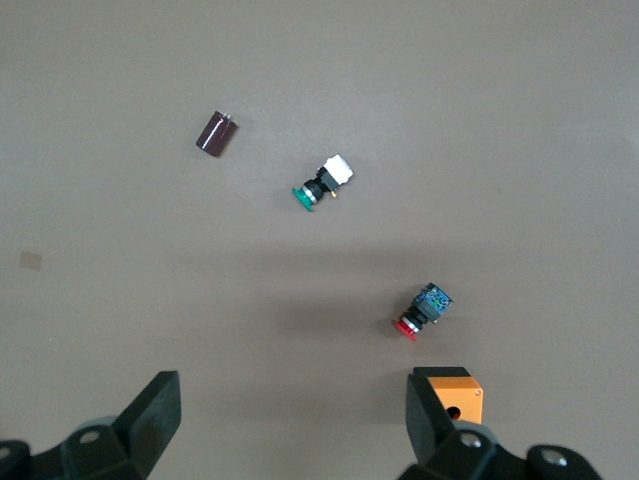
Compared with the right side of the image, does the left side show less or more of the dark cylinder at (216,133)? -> More.
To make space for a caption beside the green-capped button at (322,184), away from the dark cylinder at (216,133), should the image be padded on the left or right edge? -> Right.
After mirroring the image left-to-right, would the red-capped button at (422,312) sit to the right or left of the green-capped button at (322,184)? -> Left.
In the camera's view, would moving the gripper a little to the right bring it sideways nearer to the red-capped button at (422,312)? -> Yes.
